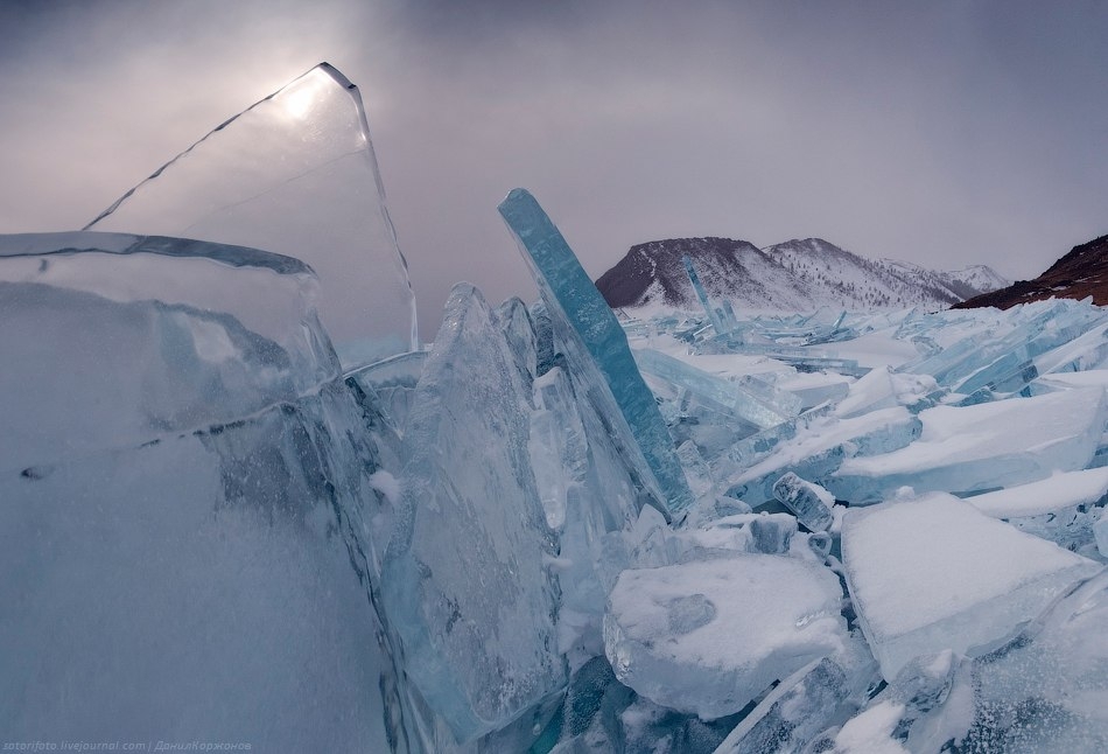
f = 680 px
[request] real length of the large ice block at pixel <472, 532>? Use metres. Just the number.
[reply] 0.87
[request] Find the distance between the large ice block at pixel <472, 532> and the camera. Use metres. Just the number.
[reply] 1.31
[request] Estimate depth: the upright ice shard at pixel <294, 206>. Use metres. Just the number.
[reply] 1.99
